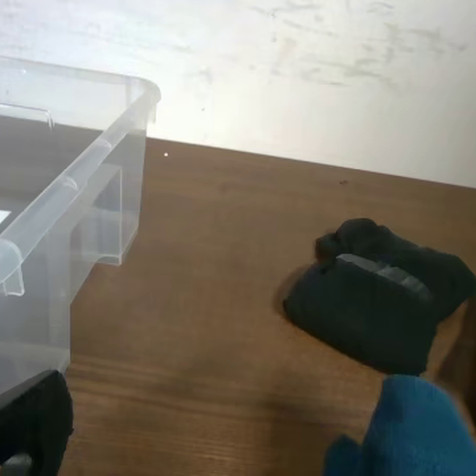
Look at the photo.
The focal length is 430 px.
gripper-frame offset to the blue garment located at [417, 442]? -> The hand-frame displacement from the fingertips to the blue garment located at [417, 442] is 0.053 m to the right, 0.063 m down and 0.040 m forward.
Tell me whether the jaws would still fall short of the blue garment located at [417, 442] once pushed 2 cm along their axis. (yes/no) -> Yes.
